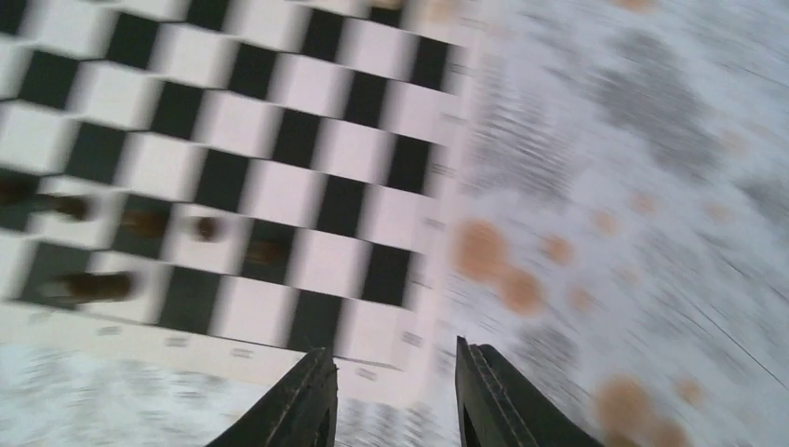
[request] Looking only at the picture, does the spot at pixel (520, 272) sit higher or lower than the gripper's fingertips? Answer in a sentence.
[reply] In the picture, the spot at pixel (520, 272) appears higher than the gripper's fingertips.
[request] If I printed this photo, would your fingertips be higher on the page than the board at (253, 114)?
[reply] No.
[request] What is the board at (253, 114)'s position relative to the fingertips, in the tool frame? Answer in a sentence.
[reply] For the tool tip to get to the board at (253, 114), move it 9.8 cm left, 2.8 cm up and 18.5 cm forward.
